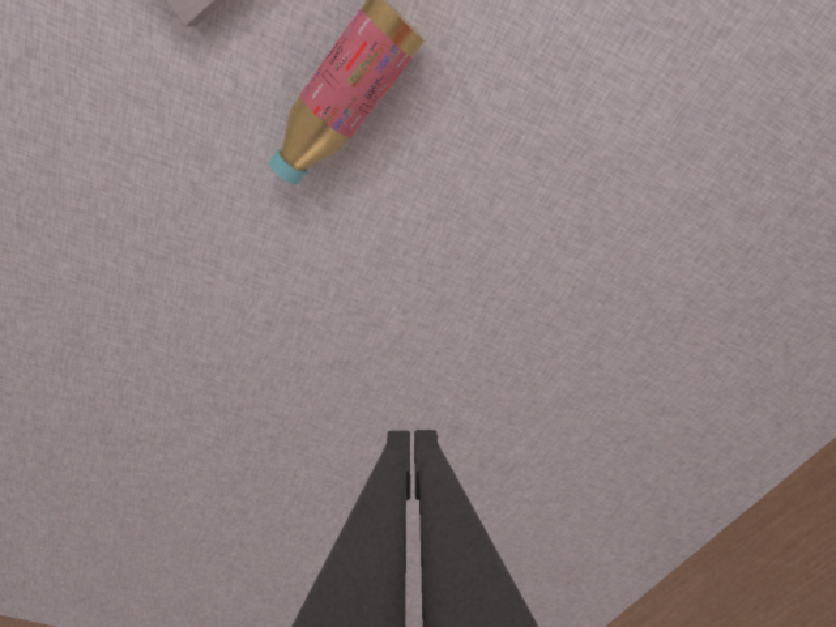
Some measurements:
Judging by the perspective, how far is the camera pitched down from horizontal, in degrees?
59°.
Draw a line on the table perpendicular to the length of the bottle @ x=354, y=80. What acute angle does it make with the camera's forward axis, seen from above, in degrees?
49°.
